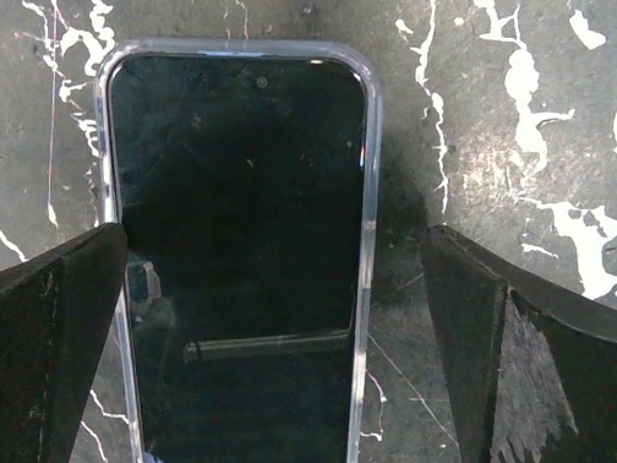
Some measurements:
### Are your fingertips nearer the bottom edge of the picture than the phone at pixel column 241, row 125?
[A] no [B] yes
[B]

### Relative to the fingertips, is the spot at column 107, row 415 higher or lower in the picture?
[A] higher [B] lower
[B]

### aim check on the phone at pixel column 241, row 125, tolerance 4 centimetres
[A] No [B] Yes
[B]

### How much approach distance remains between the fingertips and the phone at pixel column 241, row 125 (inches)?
0.7 inches.

